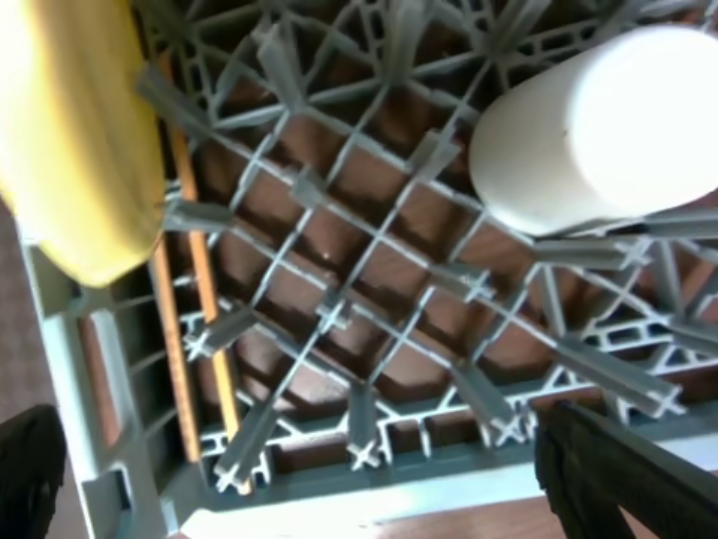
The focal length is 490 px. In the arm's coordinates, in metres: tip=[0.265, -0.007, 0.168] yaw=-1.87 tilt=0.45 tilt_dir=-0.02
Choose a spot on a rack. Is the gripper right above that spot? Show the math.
Rack: pixel (341, 313)
Going straight down, the gripper lands at: (336, 331)
Gap right in the picture ≈ 0.003 m
Gap up in the picture ≈ 0.010 m
Picture right, in the arm's axes = (cos(yaw), sin(yaw)) = (cos(-1.87), sin(-1.87)) = (-0.295, -0.956)
Picture up, in the arm's axes = (-sin(yaw), cos(yaw)) = (0.956, -0.295)
Move = gap right × picture right + gap up × picture up = 0.003 × (-0.295, -0.956) + 0.010 × (0.956, -0.295) = (0.009, -0.006) m
Goal = tip + move = (0.265, -0.007) + (0.009, -0.006) = (0.274, -0.013) m
Length of the move = √(0.009² + (-0.006)²) = 0.011 m
Lined up (within 0.02 m)? 0.011 < 0.02, so yes
